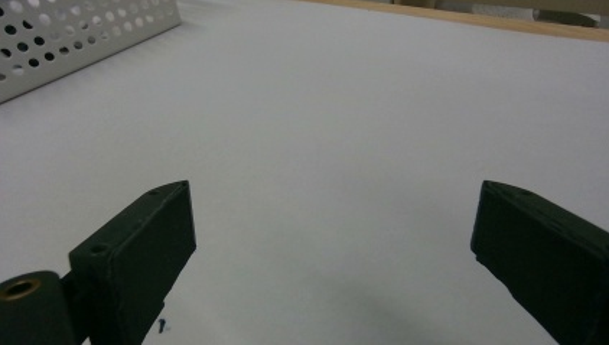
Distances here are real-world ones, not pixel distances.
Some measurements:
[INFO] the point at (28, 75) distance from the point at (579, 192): 45.2 centimetres
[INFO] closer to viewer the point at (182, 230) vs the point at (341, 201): the point at (182, 230)
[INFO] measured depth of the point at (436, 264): 14.6 centimetres
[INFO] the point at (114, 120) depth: 26.0 centimetres
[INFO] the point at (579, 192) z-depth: 16.8 centimetres
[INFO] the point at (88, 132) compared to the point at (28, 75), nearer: the point at (88, 132)
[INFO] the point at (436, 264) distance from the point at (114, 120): 26.2 centimetres
